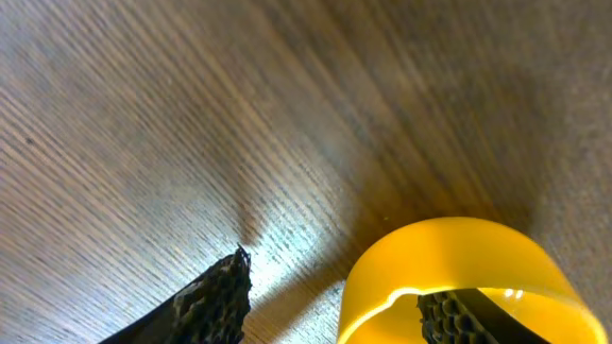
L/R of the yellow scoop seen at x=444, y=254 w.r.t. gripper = Right.
